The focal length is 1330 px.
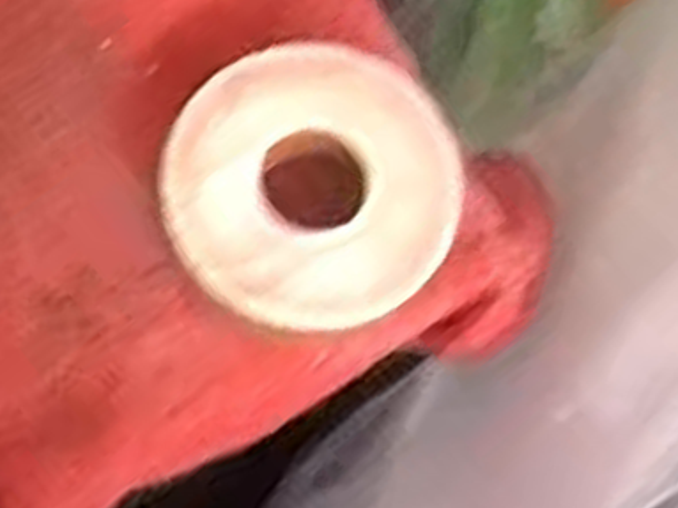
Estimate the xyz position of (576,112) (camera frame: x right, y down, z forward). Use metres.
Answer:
(0.111, -0.066, 0.622)

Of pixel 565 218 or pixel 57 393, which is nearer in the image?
pixel 57 393

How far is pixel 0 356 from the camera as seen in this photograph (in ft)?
1.475

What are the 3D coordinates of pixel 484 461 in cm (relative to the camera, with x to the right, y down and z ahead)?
(5.6, 7.9, 51.7)

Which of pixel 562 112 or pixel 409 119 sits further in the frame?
pixel 562 112

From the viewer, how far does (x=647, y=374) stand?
0.503 m

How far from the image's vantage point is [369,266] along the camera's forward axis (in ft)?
1.445

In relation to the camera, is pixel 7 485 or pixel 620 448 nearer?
pixel 7 485

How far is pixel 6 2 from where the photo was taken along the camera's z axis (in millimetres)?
479

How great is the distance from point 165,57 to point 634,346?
0.208m

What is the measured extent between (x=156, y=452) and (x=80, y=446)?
0.086ft

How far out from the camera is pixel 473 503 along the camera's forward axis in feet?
1.683

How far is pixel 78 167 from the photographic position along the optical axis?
47.1cm

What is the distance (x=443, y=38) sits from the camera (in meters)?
0.687

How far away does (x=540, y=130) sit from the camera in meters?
0.629

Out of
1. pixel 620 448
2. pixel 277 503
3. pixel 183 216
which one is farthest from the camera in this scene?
pixel 277 503

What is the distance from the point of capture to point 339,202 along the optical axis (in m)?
0.444

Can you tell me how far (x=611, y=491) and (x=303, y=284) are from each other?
0.454 ft

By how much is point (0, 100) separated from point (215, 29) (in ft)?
0.272

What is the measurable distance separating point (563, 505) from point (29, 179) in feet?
0.738

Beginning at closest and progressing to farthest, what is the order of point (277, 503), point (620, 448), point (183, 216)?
point (183, 216) → point (620, 448) → point (277, 503)

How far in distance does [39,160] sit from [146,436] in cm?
10.5

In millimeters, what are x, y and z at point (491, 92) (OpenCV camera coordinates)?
(77, -82, 675)
